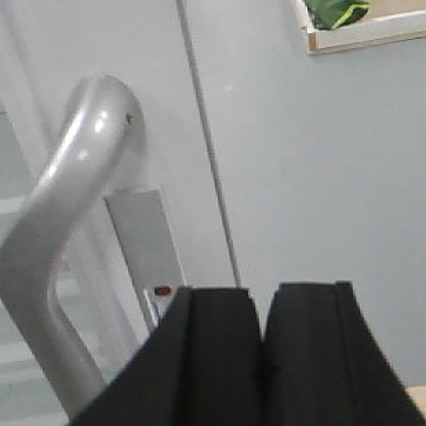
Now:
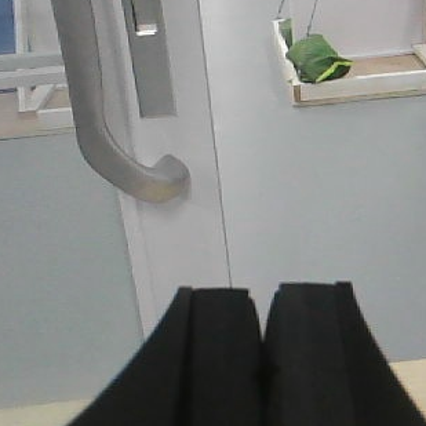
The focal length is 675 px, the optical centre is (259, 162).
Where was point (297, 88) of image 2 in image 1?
[312, 36]
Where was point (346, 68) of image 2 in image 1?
[364, 10]
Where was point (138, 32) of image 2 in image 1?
hidden
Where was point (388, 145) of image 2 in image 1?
[410, 100]
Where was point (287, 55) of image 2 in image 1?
out of view
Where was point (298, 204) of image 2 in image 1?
[319, 181]
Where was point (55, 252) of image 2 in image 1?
out of view
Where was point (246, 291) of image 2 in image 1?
on the gripper
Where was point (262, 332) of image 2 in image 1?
on the gripper
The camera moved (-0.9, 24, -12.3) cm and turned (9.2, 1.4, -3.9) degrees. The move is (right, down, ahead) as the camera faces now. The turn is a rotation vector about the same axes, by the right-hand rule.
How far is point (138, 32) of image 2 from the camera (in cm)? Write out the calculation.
In image 1: hidden, so can't triangulate
Depth ≈ 44.3 cm
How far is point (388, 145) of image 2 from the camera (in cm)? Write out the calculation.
In image 1: (410, 100)
Lens distortion: small
Corrected for the turn = (410, 100) rotated by (-9.2, -1.4, 3.9) degrees = (393, 218)
Parallax in y = 218 - 145 = 73 px
Pixels from centre = 218 - 162 = 56 px
Depth = (focal length × move down - pixels from centre × move ahead) / parallax = (675 × 24 - 56 × (-12.3)) / 73 = (16200 - (-688.8)) / 73 = 16888.8 / 73 = 231.4 cm
